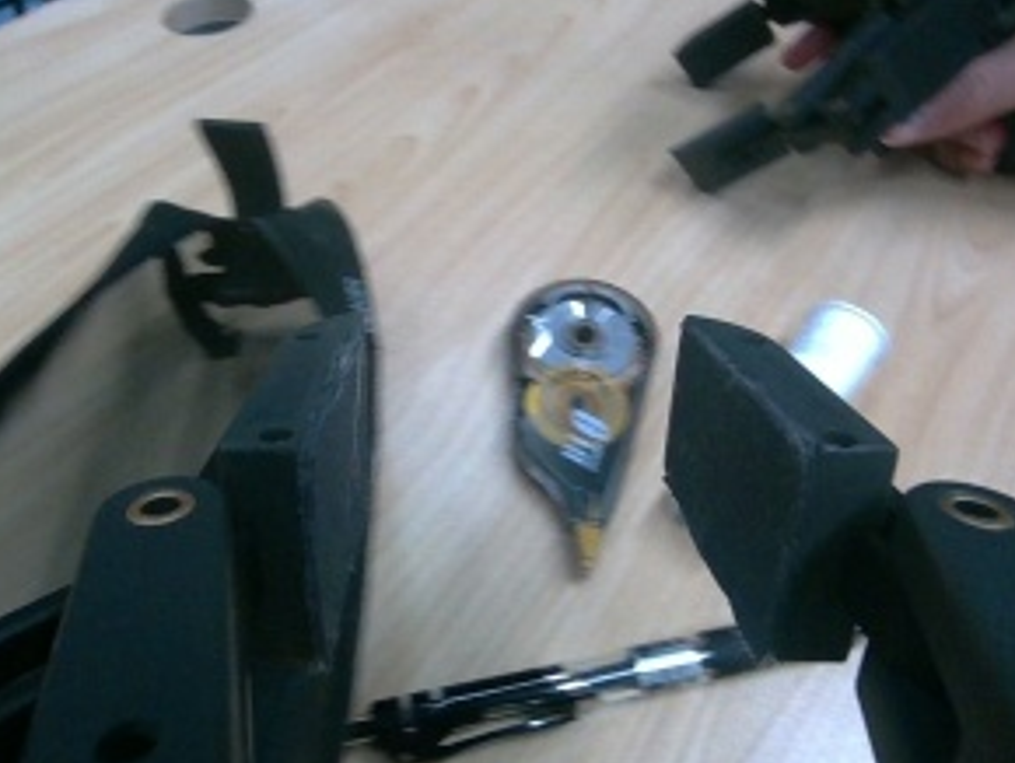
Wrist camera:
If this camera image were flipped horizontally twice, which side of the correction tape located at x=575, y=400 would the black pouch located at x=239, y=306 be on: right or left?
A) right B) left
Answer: B
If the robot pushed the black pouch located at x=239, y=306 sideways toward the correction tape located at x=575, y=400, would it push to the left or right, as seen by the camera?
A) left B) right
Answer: B
